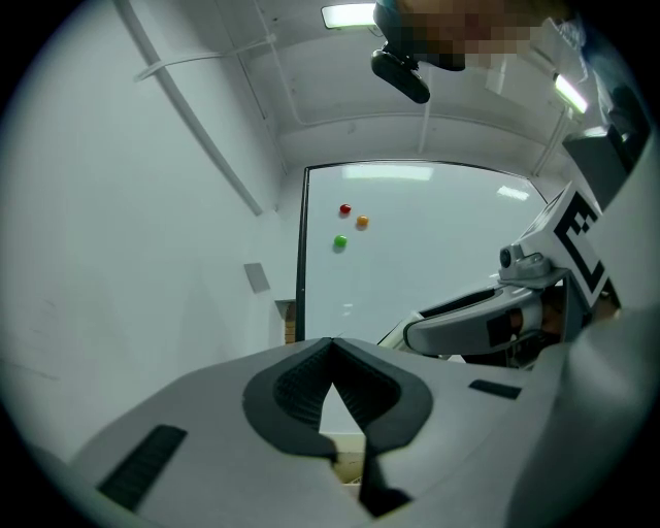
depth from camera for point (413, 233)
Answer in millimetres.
342mm

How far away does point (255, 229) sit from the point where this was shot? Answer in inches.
46.3in

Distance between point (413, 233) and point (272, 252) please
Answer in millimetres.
1022mm

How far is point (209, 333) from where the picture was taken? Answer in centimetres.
63.3cm

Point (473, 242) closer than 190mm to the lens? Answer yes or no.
no

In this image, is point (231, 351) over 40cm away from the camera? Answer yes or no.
yes

